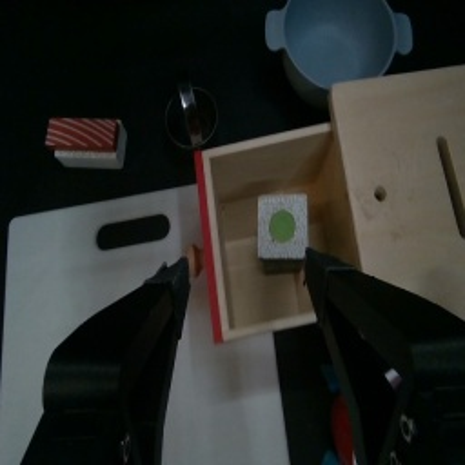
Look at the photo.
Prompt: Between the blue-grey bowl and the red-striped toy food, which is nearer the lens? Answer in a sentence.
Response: Pretty sure it's the red-striped toy food.

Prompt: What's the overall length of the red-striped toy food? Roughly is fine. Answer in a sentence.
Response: It comes to about 8 centimetres.

